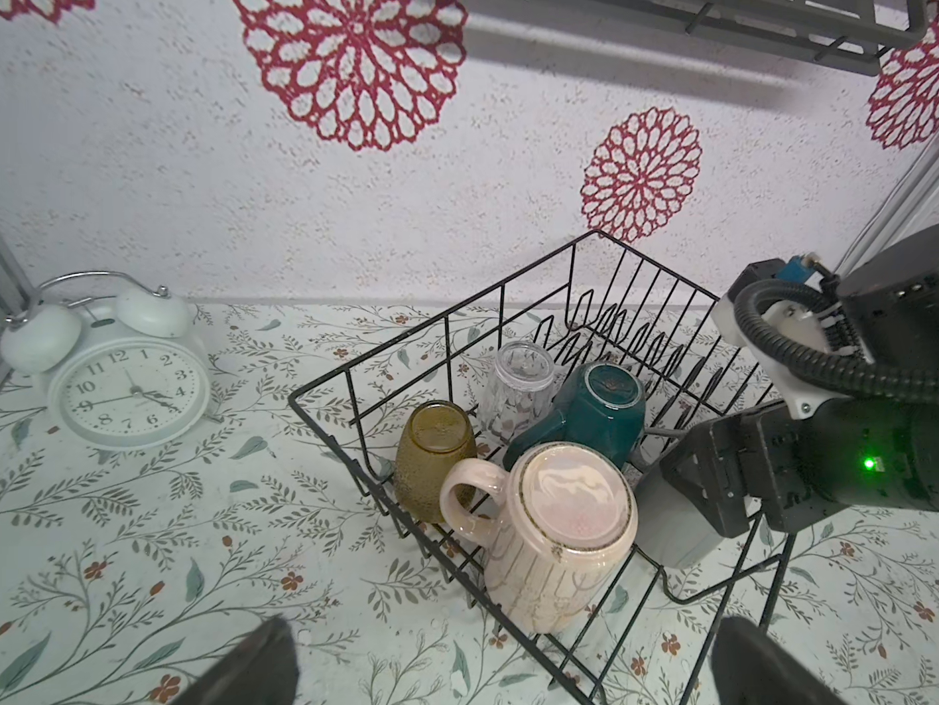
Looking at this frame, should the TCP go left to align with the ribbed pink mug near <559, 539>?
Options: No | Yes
No

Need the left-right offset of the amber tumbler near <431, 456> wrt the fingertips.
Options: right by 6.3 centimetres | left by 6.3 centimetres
left by 6.3 centimetres

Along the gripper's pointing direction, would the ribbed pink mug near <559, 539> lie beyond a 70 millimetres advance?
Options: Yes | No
Yes

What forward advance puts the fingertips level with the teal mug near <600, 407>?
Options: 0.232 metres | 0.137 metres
0.232 metres

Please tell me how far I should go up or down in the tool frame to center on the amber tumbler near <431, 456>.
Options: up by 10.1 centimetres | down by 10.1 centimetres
down by 10.1 centimetres

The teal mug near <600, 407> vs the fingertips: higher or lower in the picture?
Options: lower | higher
higher

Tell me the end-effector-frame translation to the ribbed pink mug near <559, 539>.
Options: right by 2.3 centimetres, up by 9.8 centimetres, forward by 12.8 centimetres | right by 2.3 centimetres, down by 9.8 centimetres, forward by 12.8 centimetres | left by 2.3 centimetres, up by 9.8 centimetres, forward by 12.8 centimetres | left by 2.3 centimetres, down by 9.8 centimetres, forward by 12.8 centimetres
right by 2.3 centimetres, down by 9.8 centimetres, forward by 12.8 centimetres

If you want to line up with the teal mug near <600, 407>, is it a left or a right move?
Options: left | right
right

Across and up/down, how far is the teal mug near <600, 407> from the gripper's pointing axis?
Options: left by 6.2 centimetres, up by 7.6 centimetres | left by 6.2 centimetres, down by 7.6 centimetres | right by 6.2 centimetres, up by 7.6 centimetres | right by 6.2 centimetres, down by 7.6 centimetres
right by 6.2 centimetres, down by 7.6 centimetres

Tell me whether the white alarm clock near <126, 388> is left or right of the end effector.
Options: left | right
left

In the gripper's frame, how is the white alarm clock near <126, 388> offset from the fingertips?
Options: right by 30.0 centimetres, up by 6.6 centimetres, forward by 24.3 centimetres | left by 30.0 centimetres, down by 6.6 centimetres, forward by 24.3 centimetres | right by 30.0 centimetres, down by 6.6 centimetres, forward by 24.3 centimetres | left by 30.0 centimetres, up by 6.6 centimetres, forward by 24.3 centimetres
left by 30.0 centimetres, down by 6.6 centimetres, forward by 24.3 centimetres

